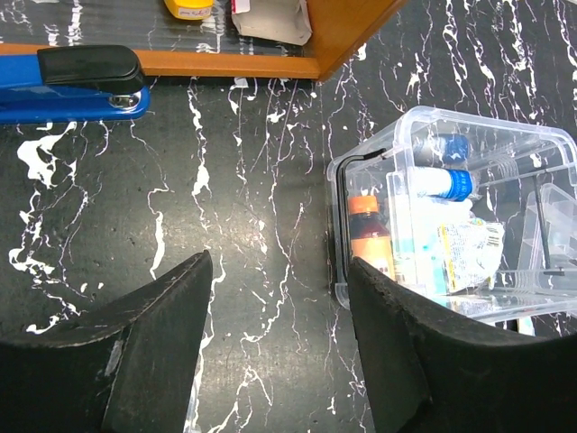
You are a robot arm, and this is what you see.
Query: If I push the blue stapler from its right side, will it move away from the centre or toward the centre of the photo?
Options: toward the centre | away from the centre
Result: away from the centre
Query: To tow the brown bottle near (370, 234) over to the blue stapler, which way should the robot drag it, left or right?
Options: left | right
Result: left
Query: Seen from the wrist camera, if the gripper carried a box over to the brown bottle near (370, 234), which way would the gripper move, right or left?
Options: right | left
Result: right
